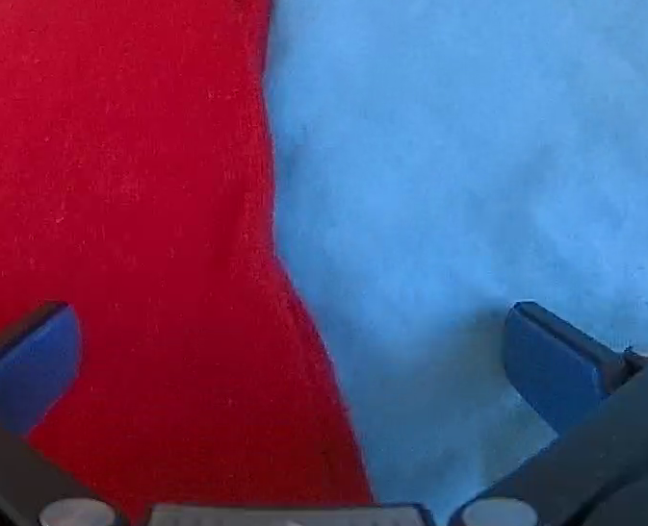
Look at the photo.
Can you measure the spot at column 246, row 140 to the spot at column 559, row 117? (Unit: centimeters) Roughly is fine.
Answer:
7 cm
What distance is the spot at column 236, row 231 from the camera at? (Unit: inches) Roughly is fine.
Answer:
6 in
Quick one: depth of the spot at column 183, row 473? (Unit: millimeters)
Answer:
144 mm
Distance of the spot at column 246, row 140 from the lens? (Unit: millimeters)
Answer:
172 mm
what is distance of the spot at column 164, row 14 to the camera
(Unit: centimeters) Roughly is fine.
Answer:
20 cm
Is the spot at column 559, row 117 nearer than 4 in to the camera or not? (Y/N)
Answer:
N
